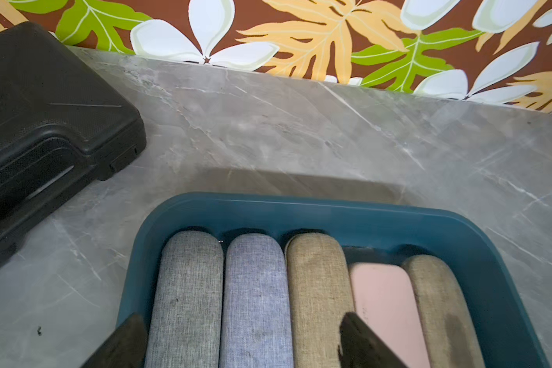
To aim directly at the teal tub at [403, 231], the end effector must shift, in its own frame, down.
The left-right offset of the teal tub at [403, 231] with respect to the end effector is 18.2 cm to the right.
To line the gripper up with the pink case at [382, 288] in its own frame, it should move 14.2 cm to the right and 12.2 cm down.
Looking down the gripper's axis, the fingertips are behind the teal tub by 17.7 cm.
